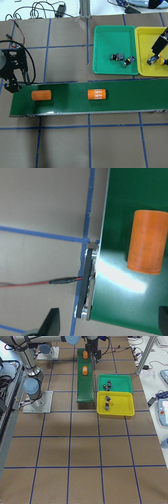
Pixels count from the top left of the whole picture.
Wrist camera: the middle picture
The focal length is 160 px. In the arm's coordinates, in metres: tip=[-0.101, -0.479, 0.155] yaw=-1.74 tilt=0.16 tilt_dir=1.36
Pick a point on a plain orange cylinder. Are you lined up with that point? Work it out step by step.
Plain orange cylinder: pixel (148, 241)
Where the gripper would land: (113, 281)
Error right in the image: about 0.049 m
Error up in the image: about 0.065 m
Image right, in the arm's axes = (cos(yaw), sin(yaw)) = (cos(-1.74), sin(-1.74)) = (-0.168, -0.986)
Image up, in the arm's axes = (-sin(yaw), cos(yaw)) = (0.986, -0.168)
Move = error right * image right + error up * image up = 0.049 * (-0.168, -0.986) + 0.065 * (0.986, -0.168) = (0.056, -0.059) m
Target = tip + move = (-0.101, -0.479) + (0.056, -0.059) = (-0.045, -0.538) m
Length of the move = sqrt(0.056^2 + (-0.059)^2) = 0.081 m
Lined up (within 0.02 m)? 0.081 >= 0.02, so no
